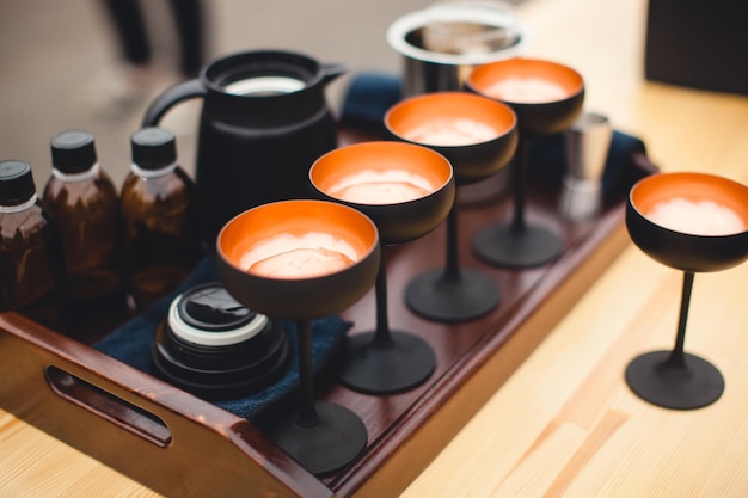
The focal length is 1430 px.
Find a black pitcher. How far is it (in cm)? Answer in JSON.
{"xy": [255, 129], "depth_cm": 106.2}
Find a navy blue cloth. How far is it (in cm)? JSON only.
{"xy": [244, 406], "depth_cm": 95.0}
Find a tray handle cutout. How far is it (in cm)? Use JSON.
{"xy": [109, 406], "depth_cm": 97.5}
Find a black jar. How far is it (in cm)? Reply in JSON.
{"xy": [218, 345], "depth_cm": 96.6}
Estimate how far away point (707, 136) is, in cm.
135.8
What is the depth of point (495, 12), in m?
1.298
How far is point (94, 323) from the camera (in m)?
1.077
